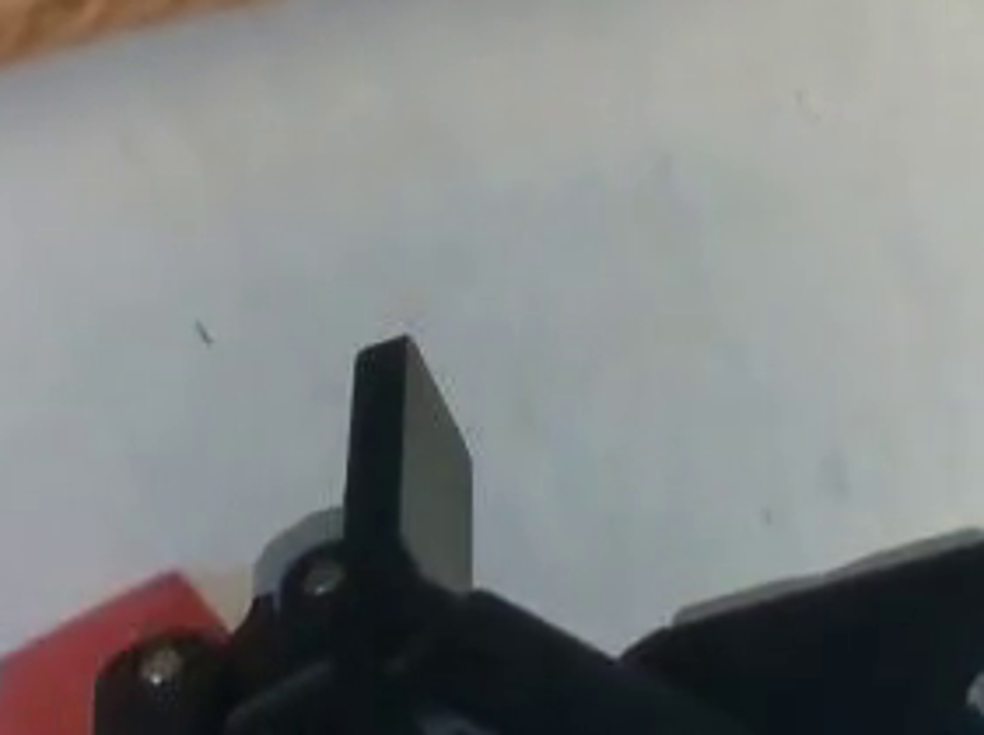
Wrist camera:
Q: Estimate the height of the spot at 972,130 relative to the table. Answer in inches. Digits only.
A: 0.0
